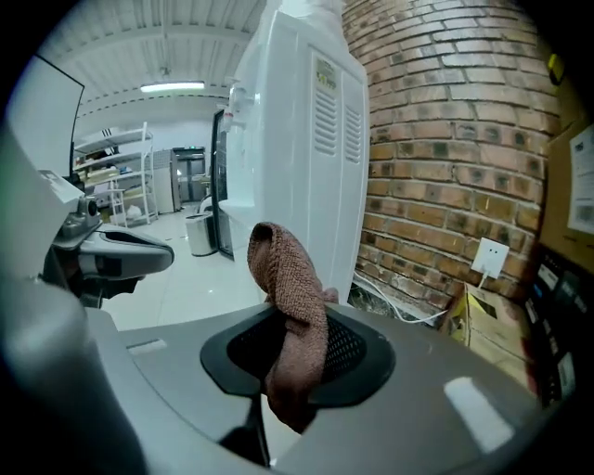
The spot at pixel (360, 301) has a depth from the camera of 0.530 meters.
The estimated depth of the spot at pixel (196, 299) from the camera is 0.561 meters.
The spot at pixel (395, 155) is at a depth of 0.355 meters.
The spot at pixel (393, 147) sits 0.356 meters from the camera.
